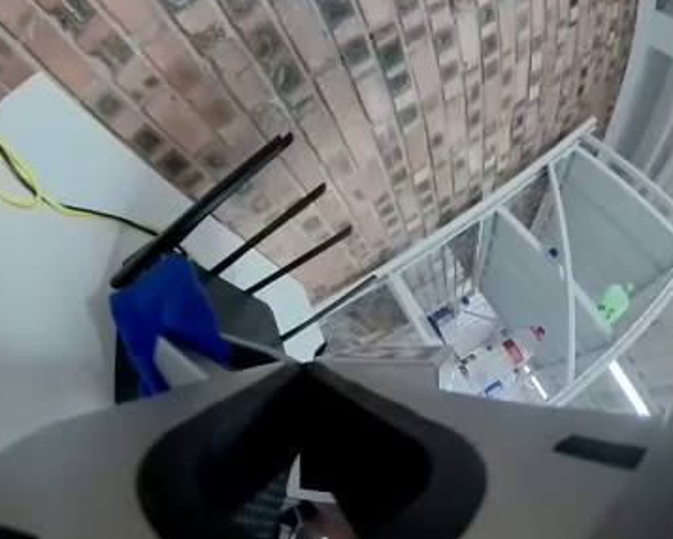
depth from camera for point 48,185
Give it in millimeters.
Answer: roughly 192mm
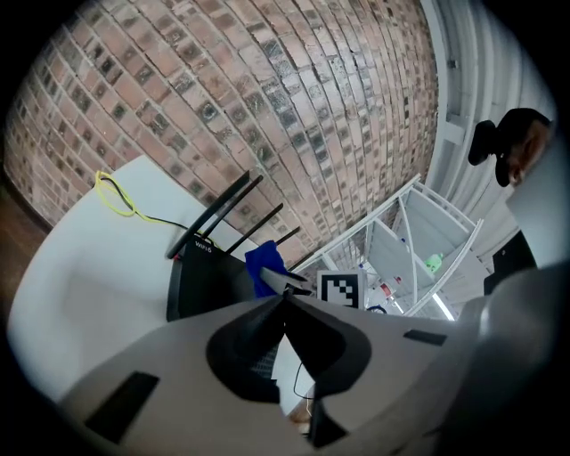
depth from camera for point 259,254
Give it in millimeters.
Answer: roughly 272mm
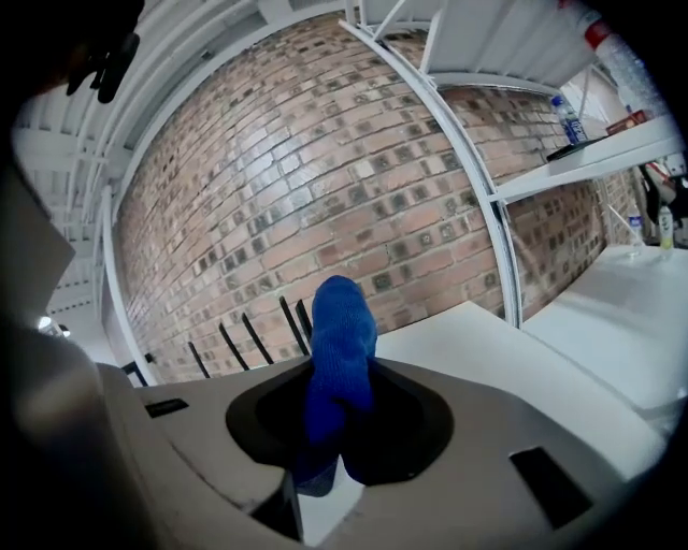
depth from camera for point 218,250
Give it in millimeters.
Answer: roughly 511mm
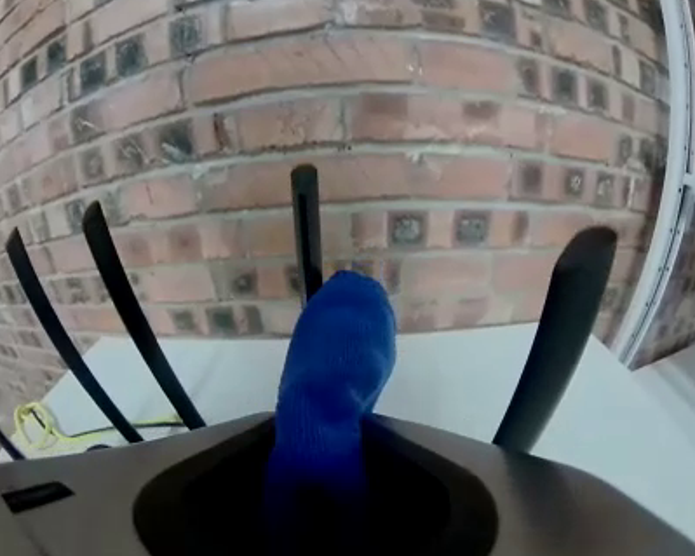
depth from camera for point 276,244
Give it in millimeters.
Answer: roughly 304mm
